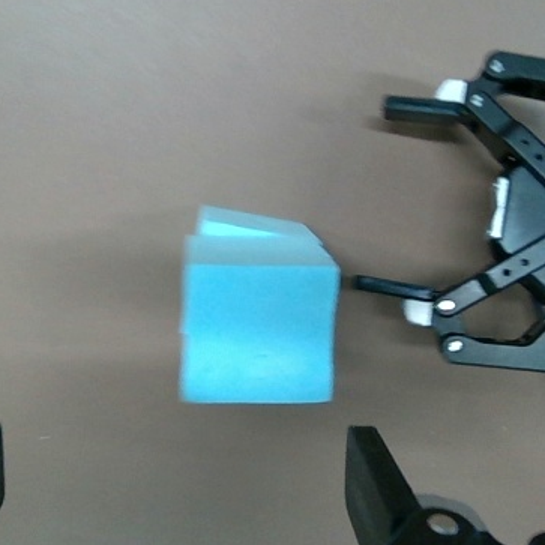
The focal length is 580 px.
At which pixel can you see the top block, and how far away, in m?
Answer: (260, 335), 0.224 meters
